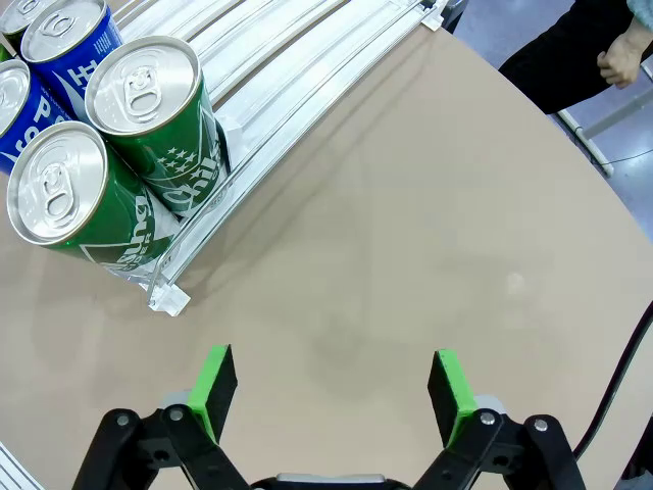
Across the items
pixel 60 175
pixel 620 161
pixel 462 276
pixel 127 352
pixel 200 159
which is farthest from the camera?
pixel 620 161

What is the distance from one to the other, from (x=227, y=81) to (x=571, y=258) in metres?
0.36

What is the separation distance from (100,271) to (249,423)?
6.26 inches

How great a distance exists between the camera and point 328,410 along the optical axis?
0.828 feet

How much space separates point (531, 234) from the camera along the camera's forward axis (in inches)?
11.77

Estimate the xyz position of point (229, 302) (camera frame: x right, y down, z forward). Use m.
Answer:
(-0.068, 0.034, 0.254)

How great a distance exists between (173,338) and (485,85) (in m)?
0.36

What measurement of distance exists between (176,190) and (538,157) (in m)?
0.33

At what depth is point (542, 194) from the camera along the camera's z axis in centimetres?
30.8

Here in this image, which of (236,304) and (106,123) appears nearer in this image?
(106,123)

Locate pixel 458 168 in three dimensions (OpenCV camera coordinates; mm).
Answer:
(115, -74, 296)

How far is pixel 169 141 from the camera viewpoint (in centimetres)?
14.1

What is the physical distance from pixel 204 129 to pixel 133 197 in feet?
0.15

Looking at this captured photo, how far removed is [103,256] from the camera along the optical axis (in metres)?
0.15

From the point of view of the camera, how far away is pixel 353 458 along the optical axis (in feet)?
0.82

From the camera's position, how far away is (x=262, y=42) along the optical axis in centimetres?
28.4

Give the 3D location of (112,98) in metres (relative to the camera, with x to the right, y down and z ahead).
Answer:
(-0.087, -0.064, 0.123)

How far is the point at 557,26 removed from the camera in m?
0.65

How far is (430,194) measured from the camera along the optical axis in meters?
0.29

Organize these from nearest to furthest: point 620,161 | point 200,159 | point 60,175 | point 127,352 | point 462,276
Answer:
1. point 60,175
2. point 200,159
3. point 127,352
4. point 462,276
5. point 620,161

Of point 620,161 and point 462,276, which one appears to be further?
point 620,161

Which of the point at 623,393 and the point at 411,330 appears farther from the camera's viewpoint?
the point at 623,393

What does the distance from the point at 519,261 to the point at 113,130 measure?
1.022ft
